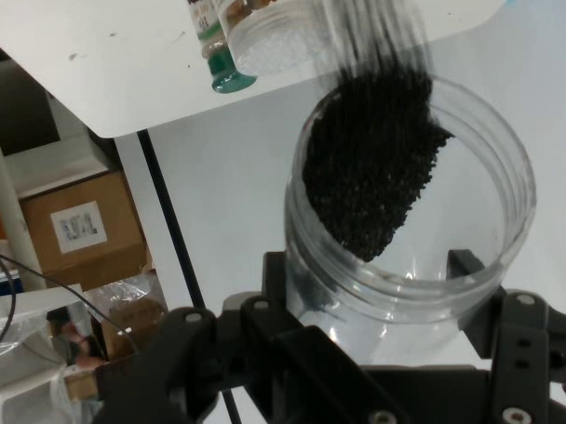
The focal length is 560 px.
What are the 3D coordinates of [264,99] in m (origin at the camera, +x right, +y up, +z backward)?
(-0.036, 0.222, -1.110)

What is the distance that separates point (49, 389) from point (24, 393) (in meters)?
0.125

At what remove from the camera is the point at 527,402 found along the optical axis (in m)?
0.099

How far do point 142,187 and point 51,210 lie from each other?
0.313 meters

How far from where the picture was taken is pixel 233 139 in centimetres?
111.5

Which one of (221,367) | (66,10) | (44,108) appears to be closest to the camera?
(221,367)

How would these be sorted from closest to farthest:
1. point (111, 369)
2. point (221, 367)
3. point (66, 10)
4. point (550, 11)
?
point (221, 367) < point (66, 10) < point (550, 11) < point (111, 369)

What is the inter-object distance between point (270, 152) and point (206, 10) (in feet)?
2.273

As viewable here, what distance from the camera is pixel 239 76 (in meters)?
0.417

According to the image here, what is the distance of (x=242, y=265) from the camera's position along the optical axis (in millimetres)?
1113

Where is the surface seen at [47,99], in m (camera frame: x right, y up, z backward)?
(-0.500, 0.238, -1.204)

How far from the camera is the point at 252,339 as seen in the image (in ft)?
0.452

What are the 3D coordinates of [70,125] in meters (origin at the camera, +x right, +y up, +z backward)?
(-0.430, 0.175, -1.148)

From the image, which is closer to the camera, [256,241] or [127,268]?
[256,241]

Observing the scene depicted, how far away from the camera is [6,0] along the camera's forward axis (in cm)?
40.6

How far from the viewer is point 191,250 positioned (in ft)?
3.682

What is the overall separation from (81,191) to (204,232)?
35.4 centimetres

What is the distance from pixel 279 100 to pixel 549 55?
50.1cm

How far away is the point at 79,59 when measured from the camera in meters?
0.531

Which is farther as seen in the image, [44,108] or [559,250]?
[44,108]

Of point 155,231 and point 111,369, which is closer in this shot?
point 155,231

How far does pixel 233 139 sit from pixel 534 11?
0.605 m

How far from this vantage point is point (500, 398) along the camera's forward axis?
0.100 m
